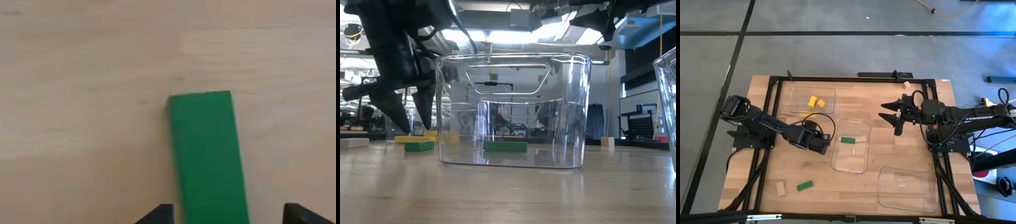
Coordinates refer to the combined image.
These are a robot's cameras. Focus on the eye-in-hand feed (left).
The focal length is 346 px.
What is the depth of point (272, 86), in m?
0.140
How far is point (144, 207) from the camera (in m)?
0.125
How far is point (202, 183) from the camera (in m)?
0.117
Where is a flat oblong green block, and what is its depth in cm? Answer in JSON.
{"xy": [212, 191], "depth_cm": 11.8}
